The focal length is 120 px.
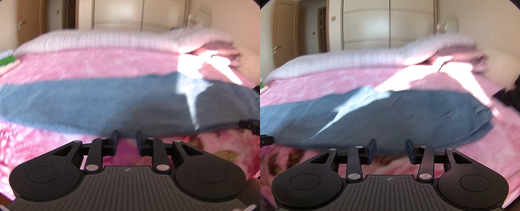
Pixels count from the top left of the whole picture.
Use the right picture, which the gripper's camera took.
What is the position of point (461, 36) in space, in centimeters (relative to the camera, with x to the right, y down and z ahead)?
(52.5, -56.3, 64.6)

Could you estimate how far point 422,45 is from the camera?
2.328 ft

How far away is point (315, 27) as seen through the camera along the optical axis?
6.137 ft

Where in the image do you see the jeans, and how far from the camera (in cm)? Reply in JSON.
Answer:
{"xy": [406, 120], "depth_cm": 23.8}

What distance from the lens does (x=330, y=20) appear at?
1.426 metres

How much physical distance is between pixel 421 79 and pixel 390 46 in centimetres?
157.9

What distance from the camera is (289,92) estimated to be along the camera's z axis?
0.471 meters

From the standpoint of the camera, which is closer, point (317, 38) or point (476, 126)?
point (476, 126)

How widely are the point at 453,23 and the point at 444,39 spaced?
0.982 metres

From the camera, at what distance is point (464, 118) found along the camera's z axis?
213 mm

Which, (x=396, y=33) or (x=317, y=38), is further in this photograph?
(x=317, y=38)

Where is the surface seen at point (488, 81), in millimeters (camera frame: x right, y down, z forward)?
(664, -218, 602)

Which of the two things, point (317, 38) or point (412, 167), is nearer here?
point (412, 167)

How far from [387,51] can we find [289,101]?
667 mm

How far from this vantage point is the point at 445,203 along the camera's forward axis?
0.037 metres

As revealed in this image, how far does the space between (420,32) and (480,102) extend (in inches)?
77.73

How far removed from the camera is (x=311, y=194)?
3.7 cm

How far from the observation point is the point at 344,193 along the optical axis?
4.3 cm
